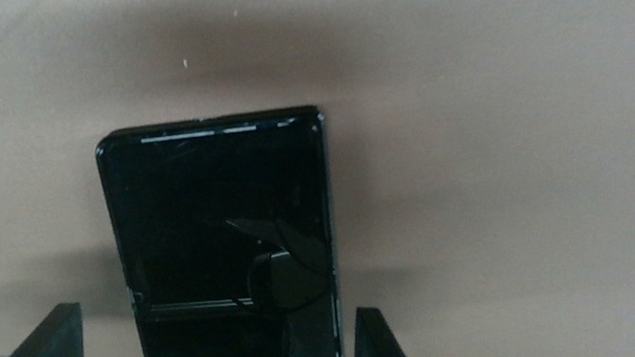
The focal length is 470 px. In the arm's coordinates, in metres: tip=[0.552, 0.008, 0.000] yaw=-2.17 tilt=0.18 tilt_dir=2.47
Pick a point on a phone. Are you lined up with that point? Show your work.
Phone: at (227, 255)
Where the gripper would land: (223, 317)
Gap right in the picture ~ 0.002 m
Gap up in the picture ~ 0.028 m
Picture right, in the arm's axes = (cos(yaw), sin(yaw)) = (cos(-2.17), sin(-2.17)) = (-0.564, -0.826)
Picture up, in the arm's axes = (-sin(yaw), cos(yaw)) = (0.826, -0.564)
Move = gap right * picture right + gap up * picture up = 0.002 * (-0.564, -0.826) + 0.028 * (0.826, -0.564) = (0.022, -0.017) m
New position = tip + move = (0.552, 0.008) + (0.022, -0.017) = (0.574, -0.009) m
Distance to move = sqrt(0.022**2 + (-0.017)**2) = 0.028 m
Lined up (within 0.02 m)? 0.028 >= 0.02, so no
